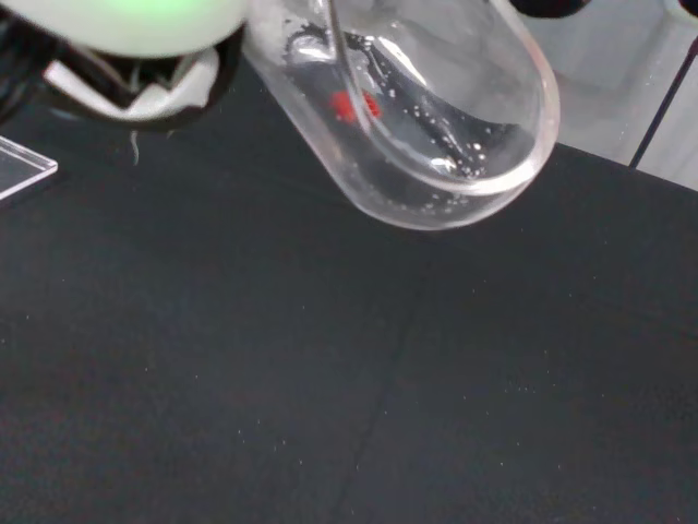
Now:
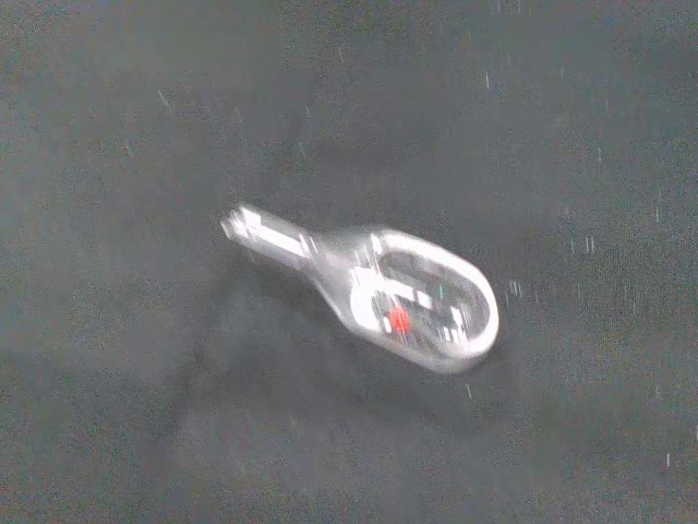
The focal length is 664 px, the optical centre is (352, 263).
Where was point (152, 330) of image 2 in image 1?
out of view
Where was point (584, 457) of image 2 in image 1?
out of view
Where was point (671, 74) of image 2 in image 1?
[653, 491]
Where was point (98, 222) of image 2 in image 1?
out of view
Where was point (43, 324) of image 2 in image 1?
out of view
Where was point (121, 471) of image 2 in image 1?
out of view
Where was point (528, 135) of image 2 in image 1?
out of view
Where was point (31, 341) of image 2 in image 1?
out of view
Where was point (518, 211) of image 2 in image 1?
out of view
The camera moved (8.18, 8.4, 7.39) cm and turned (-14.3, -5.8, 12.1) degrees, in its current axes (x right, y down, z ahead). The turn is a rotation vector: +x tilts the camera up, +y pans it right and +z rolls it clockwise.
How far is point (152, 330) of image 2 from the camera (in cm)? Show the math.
Same point in image 1: out of view, so can't triangulate
Depth by eye ≈ 23.6 cm
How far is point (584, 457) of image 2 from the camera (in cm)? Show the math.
Same point in image 1: out of view, so can't triangulate
Depth by eye ≈ 21.2 cm
